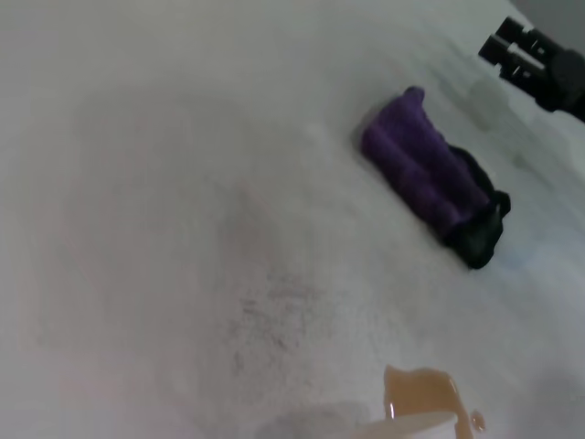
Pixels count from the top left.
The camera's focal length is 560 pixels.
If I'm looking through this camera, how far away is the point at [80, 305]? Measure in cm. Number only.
25.9

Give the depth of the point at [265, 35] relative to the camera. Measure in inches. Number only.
16.6

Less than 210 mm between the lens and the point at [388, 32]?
no

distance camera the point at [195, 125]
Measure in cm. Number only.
34.5

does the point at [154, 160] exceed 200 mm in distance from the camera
yes

